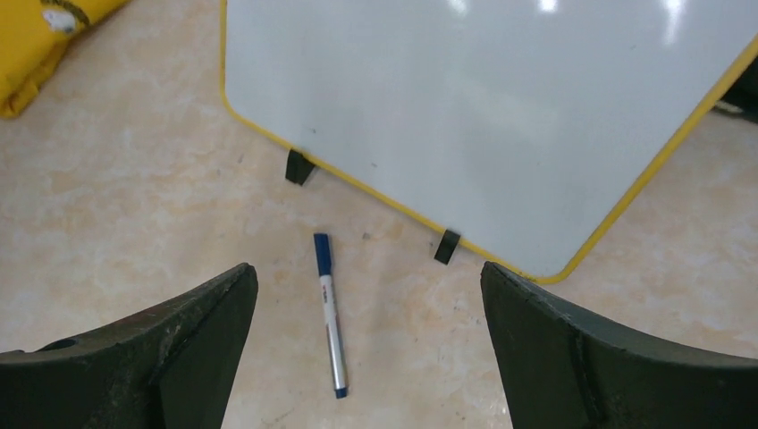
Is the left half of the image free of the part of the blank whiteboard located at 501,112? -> yes
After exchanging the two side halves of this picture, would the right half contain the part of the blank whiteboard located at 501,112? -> no
